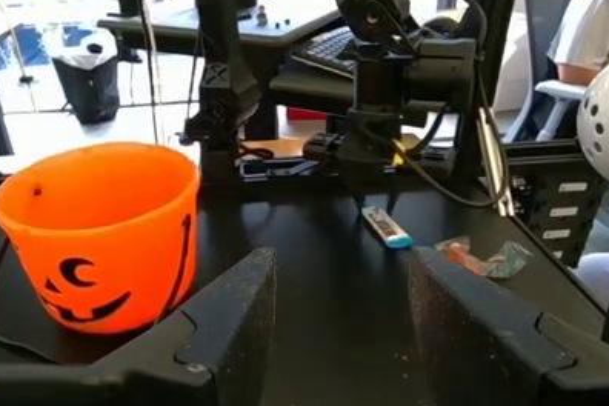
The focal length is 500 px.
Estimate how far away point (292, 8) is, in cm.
114.9
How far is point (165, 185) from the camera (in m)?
0.513
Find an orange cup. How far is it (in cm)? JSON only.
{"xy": [94, 211], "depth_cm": 53.2}
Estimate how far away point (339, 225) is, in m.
0.628
